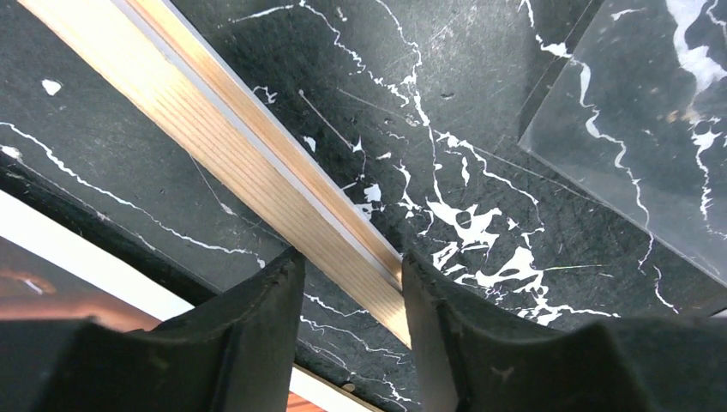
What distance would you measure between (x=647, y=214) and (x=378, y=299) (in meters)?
0.131

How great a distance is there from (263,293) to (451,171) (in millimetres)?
82

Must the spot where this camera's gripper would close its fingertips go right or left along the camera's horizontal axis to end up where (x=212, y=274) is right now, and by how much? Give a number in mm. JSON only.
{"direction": "left", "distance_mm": 56}

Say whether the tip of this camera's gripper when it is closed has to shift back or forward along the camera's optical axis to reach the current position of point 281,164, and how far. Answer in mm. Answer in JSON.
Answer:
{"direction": "back", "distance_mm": 40}

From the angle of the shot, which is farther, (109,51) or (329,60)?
(329,60)

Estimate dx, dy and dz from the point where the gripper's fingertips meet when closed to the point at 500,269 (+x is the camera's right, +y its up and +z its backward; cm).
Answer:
(6.9, -1.0, -2.2)

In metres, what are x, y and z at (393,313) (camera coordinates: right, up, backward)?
(0.015, -0.041, -0.147)

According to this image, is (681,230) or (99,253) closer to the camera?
(99,253)

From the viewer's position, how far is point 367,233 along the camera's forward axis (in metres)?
0.138

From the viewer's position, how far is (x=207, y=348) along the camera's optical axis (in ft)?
0.184

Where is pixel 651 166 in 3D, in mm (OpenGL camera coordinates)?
(122, 18, -152)

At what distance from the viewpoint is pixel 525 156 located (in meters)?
0.141

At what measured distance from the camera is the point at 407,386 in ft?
0.698

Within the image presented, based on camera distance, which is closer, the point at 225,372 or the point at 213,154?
the point at 225,372

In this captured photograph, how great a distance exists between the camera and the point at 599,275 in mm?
185

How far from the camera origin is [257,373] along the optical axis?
83 mm

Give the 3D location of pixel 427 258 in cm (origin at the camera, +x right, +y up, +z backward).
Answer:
(3.1, -2.1, -16.1)

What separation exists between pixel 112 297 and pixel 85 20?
104 millimetres

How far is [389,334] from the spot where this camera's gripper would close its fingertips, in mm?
60

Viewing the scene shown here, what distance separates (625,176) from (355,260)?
0.119 m

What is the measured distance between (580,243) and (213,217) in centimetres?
16.0

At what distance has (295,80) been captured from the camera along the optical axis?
0.373 feet

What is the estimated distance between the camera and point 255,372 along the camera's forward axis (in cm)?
8.1

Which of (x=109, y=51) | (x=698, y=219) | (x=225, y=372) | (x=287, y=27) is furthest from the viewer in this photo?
(x=698, y=219)

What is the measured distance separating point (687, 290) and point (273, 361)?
0.231 m

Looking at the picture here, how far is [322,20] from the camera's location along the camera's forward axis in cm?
10.6

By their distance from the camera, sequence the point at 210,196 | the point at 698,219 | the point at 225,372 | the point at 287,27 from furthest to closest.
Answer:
the point at 698,219 → the point at 210,196 → the point at 287,27 → the point at 225,372
